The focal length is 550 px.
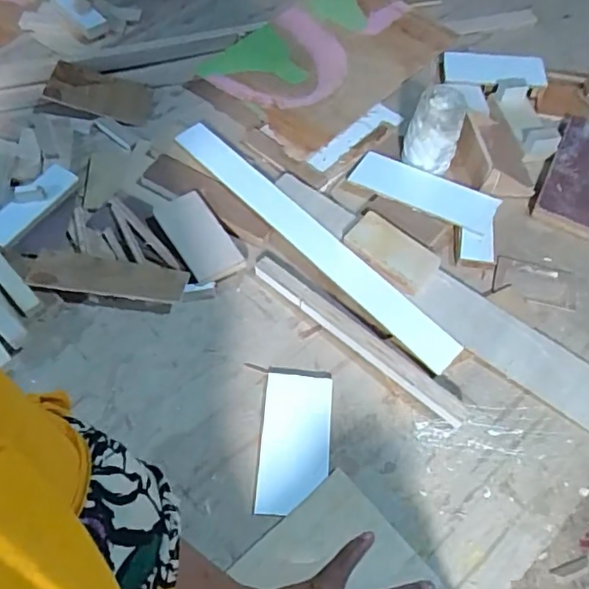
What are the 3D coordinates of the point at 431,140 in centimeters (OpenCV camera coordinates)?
(16.3, -18.4, 65.3)

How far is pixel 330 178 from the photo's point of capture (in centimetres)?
68.6

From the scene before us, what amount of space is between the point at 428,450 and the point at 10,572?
1.383 ft

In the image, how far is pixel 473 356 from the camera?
22.53 inches

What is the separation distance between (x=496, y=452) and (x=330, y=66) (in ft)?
1.81

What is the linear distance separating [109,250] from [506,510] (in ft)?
1.59

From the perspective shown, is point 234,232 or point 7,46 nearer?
point 234,232

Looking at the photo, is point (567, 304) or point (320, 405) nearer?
point (320, 405)

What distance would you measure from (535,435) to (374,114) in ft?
1.49

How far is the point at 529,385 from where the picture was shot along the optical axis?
1.835ft

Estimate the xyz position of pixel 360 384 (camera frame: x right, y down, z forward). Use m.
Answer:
(0.067, 0.092, 0.562)

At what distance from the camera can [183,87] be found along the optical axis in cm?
77.3

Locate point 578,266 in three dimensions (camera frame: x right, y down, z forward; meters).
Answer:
(0.329, -0.033, 0.636)

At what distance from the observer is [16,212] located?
628 mm

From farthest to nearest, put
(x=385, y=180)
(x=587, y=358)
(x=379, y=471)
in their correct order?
1. (x=385, y=180)
2. (x=587, y=358)
3. (x=379, y=471)

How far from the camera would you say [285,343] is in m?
0.58

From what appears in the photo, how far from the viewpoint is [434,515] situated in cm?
49.7

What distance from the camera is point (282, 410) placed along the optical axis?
1.773 feet

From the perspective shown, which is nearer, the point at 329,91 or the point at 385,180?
the point at 385,180

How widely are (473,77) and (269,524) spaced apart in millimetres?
648

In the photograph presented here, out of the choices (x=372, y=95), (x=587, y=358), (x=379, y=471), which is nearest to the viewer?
(x=379, y=471)

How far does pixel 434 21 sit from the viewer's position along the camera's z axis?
0.85m

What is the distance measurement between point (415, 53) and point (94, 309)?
58.0 cm
